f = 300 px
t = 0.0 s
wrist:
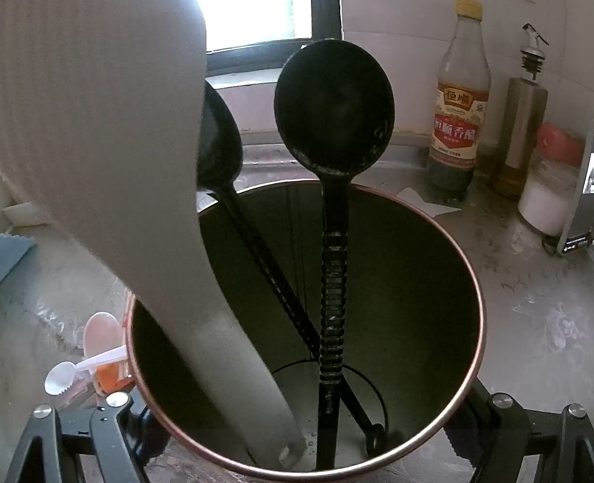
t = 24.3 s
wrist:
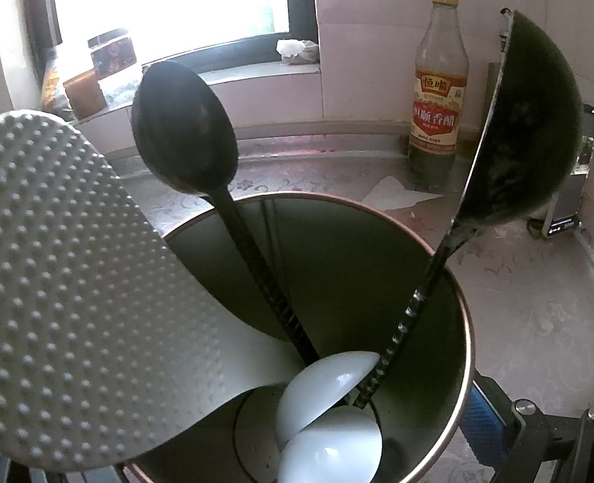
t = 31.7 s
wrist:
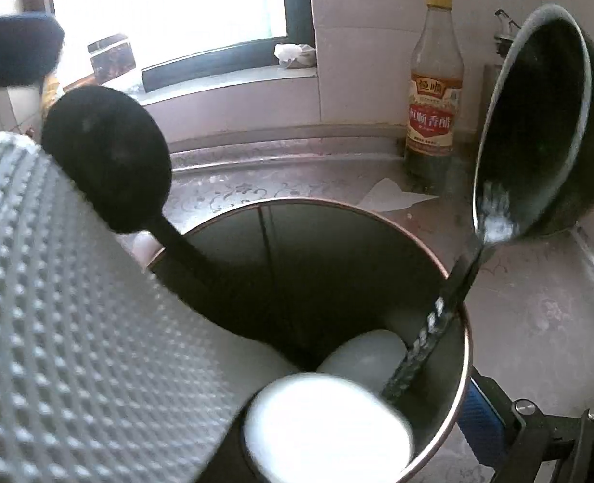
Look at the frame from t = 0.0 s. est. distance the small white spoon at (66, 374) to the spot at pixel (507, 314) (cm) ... 37.0
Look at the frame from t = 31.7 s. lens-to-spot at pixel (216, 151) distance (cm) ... 40.2
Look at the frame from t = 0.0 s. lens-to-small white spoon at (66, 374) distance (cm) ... 17.3
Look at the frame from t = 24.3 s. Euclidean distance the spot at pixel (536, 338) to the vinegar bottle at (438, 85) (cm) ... 26.7
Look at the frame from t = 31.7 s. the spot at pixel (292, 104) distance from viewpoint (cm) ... 36.6
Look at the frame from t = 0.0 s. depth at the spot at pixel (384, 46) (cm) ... 30.3
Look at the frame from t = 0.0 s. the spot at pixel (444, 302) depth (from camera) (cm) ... 9.5
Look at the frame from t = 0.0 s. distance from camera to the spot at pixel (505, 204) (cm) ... 31.5
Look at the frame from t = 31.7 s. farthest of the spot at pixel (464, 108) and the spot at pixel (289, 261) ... spot at pixel (464, 108)
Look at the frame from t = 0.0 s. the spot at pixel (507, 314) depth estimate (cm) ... 19.6
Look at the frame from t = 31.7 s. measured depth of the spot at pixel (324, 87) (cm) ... 34.8
